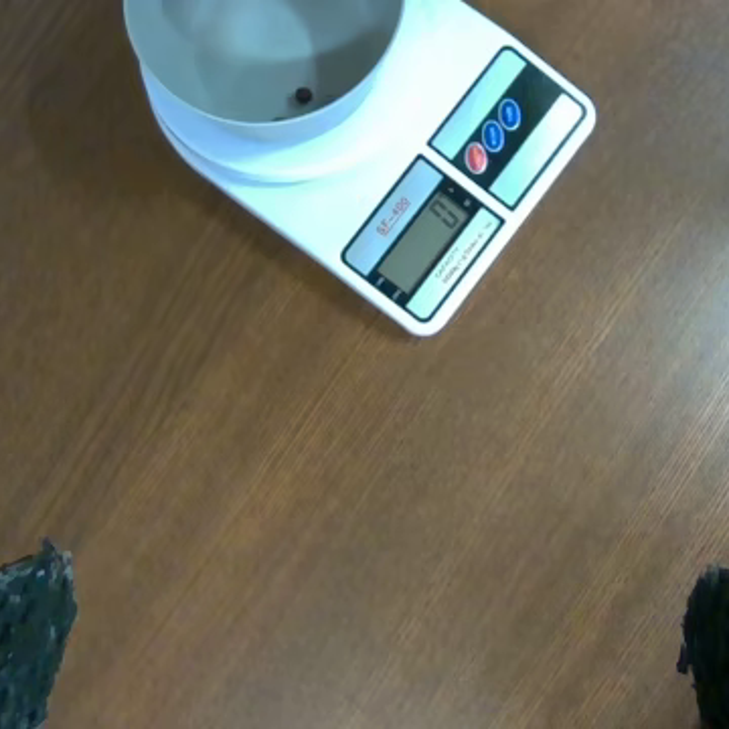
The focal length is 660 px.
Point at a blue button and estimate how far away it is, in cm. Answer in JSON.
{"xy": [495, 134], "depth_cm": 33.5}
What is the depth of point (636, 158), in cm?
35.2
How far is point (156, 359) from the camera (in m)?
0.347
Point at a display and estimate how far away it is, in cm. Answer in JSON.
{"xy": [403, 266], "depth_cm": 33.0}
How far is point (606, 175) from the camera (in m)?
0.351
